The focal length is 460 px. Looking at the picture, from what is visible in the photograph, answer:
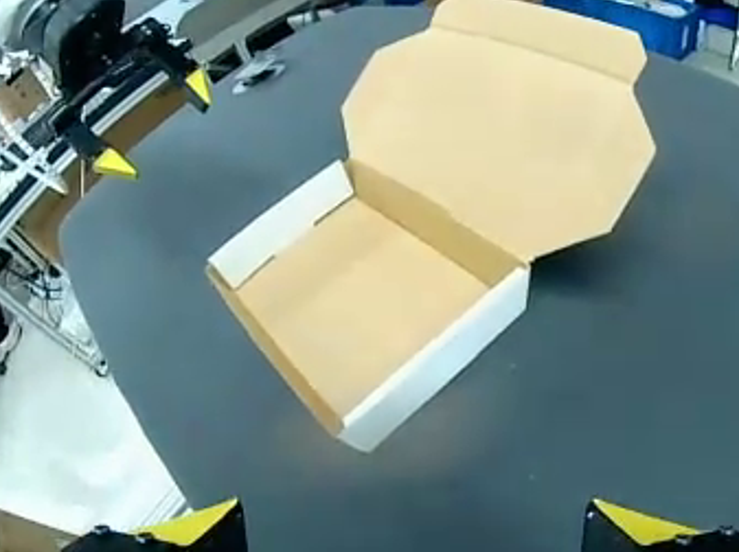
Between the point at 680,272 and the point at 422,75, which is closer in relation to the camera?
the point at 680,272

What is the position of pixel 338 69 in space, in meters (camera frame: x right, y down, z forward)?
(-0.050, -0.303, 0.628)

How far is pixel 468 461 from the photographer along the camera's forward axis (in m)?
0.24

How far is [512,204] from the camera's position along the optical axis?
28.8cm

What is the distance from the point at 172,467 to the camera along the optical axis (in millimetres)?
298

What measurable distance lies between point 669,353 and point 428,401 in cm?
15.8

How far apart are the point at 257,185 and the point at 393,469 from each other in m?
0.34

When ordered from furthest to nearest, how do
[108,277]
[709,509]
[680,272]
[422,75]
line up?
[108,277] > [422,75] > [680,272] > [709,509]

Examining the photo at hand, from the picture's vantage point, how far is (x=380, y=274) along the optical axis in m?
0.35

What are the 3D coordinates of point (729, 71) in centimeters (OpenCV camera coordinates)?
(171.4, -113.2, 162.9)

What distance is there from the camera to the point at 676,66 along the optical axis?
44.6cm

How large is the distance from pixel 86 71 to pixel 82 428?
4.867 ft

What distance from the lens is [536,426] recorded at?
9.60 inches

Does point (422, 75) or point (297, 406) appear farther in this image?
point (422, 75)

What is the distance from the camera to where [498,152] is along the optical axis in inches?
11.81

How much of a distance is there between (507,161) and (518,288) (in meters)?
0.09

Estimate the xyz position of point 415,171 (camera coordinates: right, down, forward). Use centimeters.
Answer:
(3.3, -7.9, 34.3)

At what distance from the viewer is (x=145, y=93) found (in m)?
1.24

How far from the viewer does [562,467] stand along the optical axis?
8.79 inches

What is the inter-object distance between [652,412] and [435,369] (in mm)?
134

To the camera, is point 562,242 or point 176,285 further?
point 176,285

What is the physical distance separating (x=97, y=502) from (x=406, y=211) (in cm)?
140.9

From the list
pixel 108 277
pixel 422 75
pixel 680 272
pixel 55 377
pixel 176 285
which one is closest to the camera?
pixel 680 272
